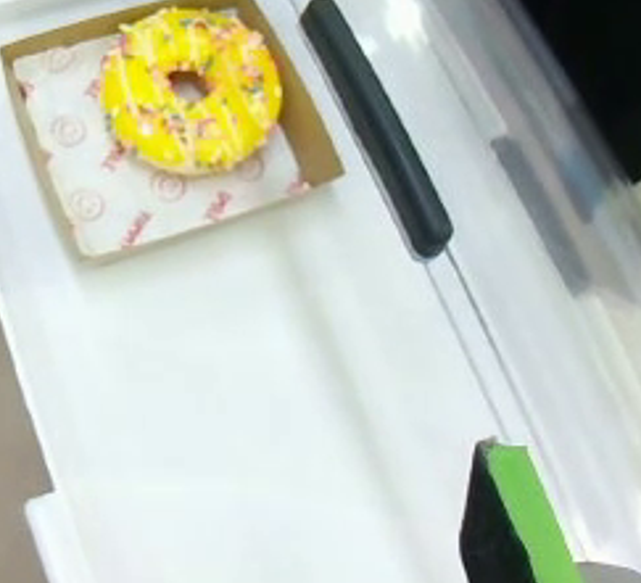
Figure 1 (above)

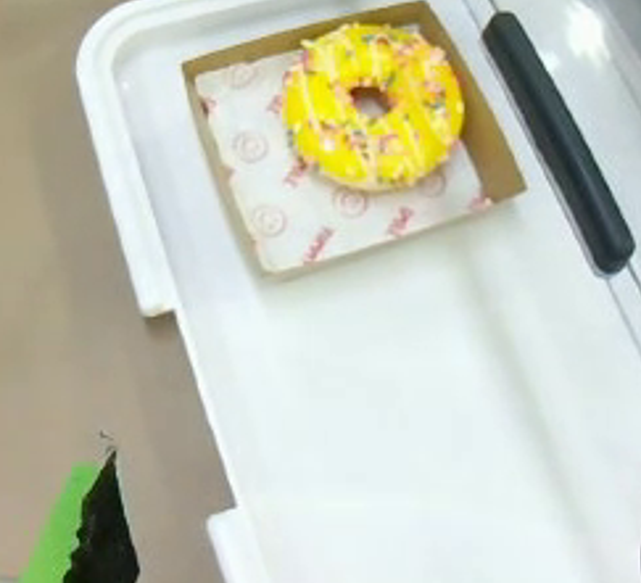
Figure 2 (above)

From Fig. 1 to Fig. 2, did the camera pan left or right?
Left.
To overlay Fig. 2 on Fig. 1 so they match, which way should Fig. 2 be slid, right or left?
Left.
